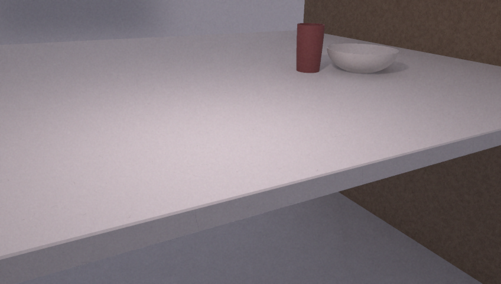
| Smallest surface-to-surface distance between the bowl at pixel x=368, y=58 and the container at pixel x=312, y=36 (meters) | 0.017 metres |
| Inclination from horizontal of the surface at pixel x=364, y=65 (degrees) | 49 deg |
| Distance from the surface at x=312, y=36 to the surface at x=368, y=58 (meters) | 0.138 metres |
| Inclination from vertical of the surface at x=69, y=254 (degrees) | 0 deg |
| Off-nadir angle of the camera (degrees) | 69 deg |
